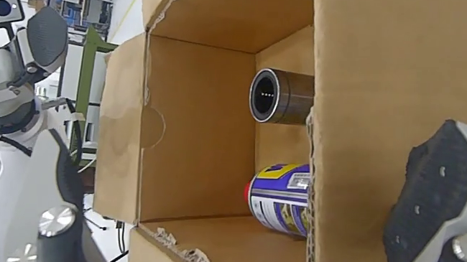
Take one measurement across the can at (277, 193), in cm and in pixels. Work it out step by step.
Real size ≈ 6.0 cm
Endpoints: (276, 231), (279, 164)
Size in pixels = sqrt((279 - 276)^2 + (231 - 164)^2) = 67 px
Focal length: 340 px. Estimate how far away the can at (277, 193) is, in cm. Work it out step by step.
Depth = focal length * real size / size in pixels = 340 * 6.0 / 67 = 30.4 cm
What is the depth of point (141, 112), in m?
0.42
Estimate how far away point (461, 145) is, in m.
0.08
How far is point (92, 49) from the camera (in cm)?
172.7
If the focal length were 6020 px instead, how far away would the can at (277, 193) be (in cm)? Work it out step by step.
Depth = focal length * real size / size in pixels = 6020 * 6.0 / 67 = 539.1 cm
